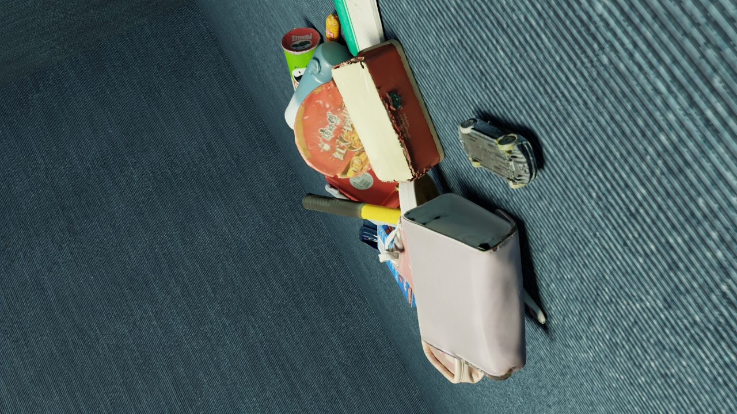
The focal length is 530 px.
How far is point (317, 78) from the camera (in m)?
0.871
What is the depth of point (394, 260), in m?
0.983
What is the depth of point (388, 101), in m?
0.635
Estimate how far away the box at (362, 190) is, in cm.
100.8
